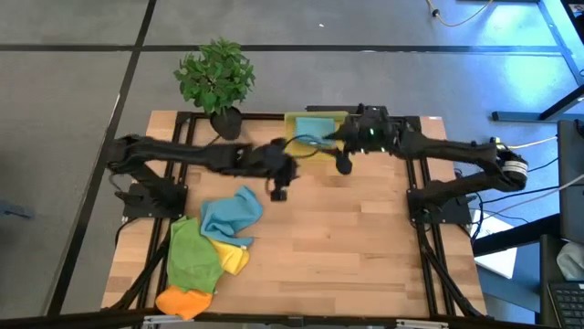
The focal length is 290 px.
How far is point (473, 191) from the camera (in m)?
0.805
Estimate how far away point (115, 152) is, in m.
0.679
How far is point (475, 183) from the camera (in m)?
0.773
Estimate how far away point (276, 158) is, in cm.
70.2
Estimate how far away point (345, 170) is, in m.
0.825
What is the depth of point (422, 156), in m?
0.757
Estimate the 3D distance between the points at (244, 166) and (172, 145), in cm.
17.2
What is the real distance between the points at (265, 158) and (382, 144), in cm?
33.3
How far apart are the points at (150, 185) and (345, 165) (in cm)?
56.1
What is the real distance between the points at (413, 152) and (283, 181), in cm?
35.1
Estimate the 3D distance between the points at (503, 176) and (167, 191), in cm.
90.6
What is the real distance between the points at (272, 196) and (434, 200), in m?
0.510
